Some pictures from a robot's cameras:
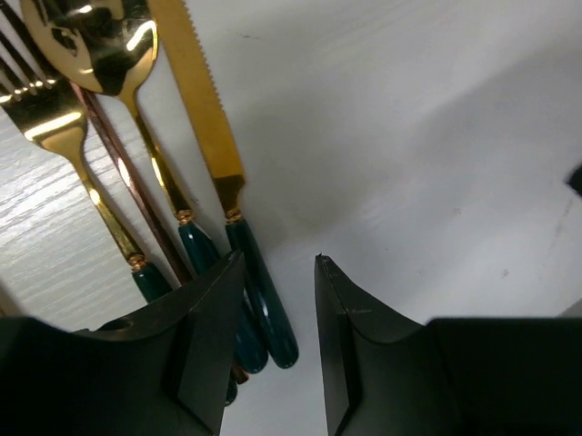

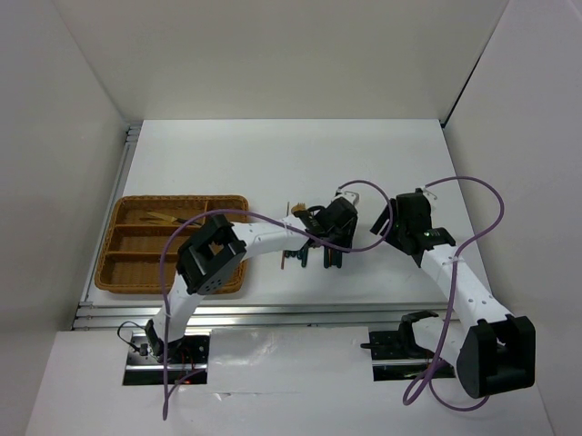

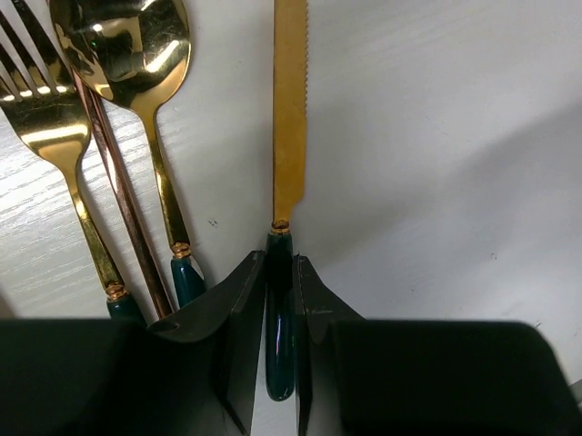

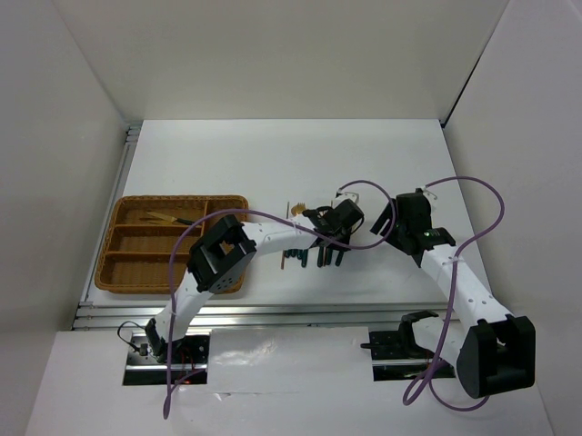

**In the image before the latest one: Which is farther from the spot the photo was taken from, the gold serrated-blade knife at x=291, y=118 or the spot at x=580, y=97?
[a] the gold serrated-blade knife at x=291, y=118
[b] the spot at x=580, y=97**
b

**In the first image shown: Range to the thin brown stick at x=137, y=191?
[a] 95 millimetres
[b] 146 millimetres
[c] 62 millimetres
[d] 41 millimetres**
b

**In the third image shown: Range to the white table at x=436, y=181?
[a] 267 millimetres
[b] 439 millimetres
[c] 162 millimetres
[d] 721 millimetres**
c

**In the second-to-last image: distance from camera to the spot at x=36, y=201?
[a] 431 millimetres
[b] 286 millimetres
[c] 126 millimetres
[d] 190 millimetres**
c

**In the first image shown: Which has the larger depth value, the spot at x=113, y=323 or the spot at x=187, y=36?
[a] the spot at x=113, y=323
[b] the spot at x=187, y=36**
b

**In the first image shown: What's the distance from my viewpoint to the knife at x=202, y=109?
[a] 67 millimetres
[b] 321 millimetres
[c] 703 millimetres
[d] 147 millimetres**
d

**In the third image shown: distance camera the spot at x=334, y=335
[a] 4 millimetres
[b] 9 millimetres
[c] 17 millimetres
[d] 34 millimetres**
d

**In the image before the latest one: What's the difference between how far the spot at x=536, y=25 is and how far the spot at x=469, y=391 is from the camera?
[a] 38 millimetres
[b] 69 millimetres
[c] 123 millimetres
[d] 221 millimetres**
c

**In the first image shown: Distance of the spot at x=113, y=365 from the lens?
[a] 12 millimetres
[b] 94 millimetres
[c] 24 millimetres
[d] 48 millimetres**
d

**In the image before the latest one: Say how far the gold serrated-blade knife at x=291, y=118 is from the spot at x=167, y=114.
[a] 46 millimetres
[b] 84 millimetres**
a

